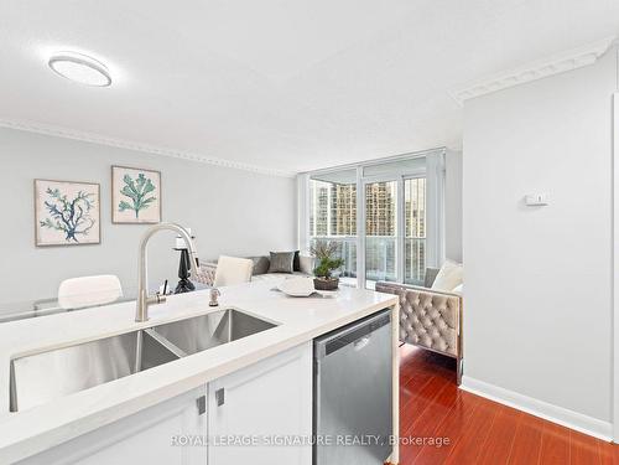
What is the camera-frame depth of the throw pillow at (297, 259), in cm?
531.6
